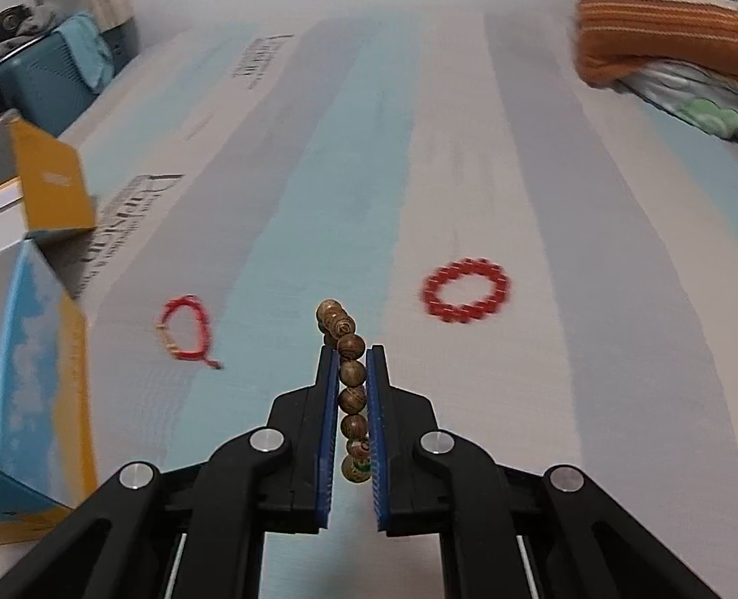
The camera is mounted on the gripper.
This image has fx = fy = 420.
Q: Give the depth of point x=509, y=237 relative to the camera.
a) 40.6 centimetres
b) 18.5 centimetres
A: a
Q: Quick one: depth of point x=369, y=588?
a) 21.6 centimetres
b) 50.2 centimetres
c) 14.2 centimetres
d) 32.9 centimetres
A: a
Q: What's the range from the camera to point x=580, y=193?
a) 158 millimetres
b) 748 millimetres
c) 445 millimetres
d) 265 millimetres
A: c
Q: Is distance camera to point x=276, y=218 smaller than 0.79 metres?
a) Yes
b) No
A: a
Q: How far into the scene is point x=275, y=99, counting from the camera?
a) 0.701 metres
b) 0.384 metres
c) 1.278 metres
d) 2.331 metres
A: a
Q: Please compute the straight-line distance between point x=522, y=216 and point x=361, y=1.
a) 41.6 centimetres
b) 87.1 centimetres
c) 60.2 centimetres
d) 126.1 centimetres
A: b
